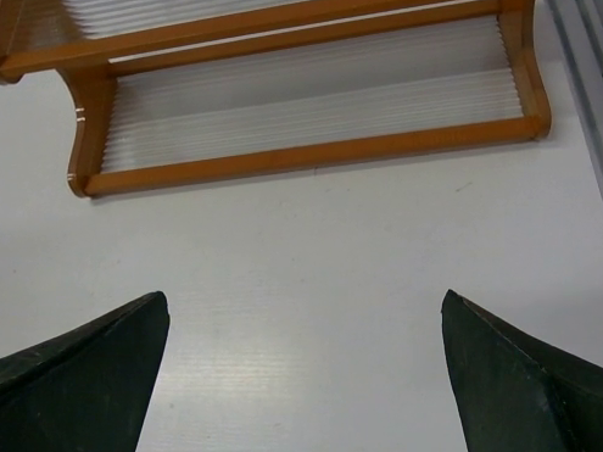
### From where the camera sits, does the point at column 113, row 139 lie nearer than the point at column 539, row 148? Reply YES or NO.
NO

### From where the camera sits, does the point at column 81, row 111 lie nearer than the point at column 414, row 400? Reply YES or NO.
NO

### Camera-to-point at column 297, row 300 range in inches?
17.5

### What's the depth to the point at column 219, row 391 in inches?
16.6

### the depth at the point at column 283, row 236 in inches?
18.7

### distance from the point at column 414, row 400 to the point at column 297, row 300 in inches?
5.3

